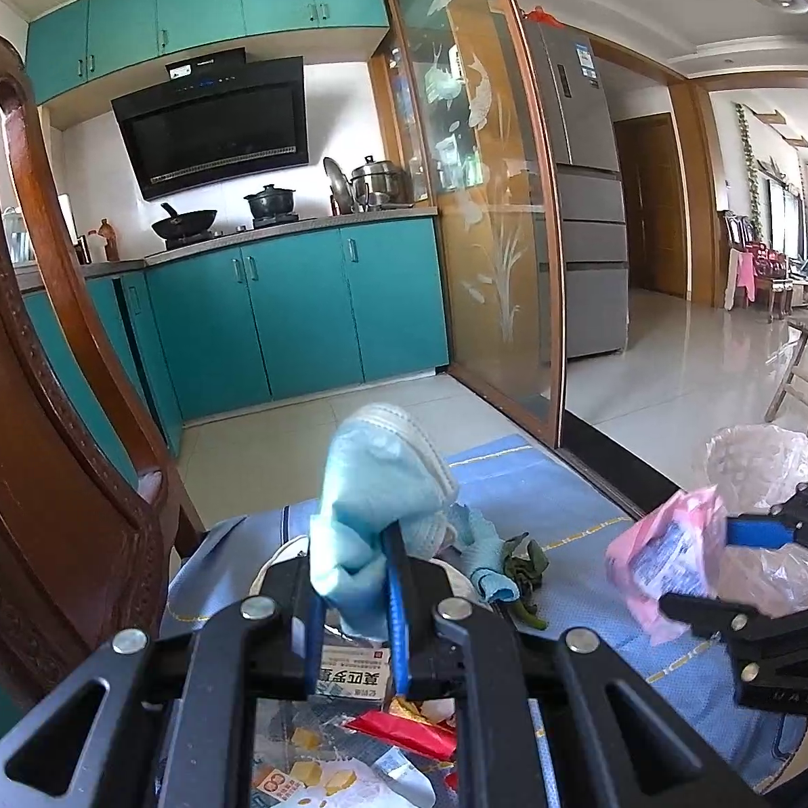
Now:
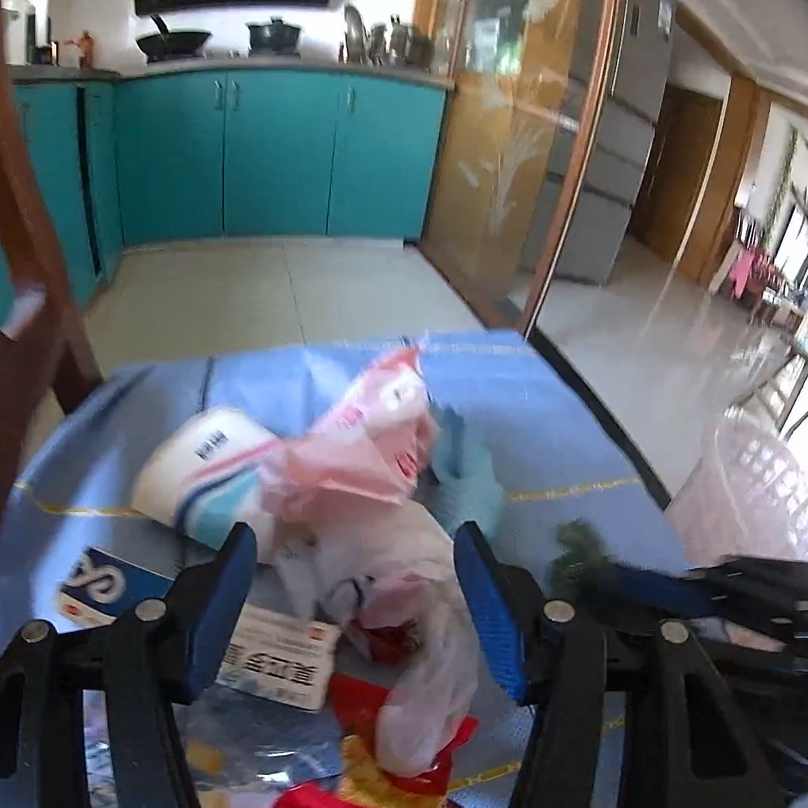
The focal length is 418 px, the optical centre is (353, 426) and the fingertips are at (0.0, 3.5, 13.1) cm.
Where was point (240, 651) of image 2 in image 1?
[329, 672]
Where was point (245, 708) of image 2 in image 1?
[333, 706]
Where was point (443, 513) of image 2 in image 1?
[458, 569]
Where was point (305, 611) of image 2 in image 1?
[369, 643]
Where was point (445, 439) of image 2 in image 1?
[459, 522]
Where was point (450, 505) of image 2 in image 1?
[469, 562]
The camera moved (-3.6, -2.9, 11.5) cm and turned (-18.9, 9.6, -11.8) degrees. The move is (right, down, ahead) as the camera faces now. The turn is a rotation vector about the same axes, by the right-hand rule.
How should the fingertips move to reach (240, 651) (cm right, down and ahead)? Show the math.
Same point in image 1: (329, 672)
Lens distortion: too large to triangulate
Estimated depth ≈ 15.5 cm
Right of the camera ≈ -4.8 cm
Down from the camera ≈ 9.6 cm
Offset = (right, down, depth) - fingertips = (-4.8, 9.6, 15.5) - (0.0, 3.5, 13.1) = (-4.8, 6.1, 2.4) cm
Would the fingertips close on that exact spot? no
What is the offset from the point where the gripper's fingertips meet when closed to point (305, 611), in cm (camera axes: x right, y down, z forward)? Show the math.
Same point in image 1: (369, 643)
Lens distortion: too large to triangulate
Estimated depth ≈ 16.9 cm
Right of the camera ≈ -2.1 cm
Down from the camera ≈ 8.1 cm
Offset = (right, down, depth) - fingertips = (-2.1, 8.1, 16.9) - (0.0, 3.5, 13.1) = (-2.1, 4.6, 3.8) cm
Would the fingertips close on that exact spot? no
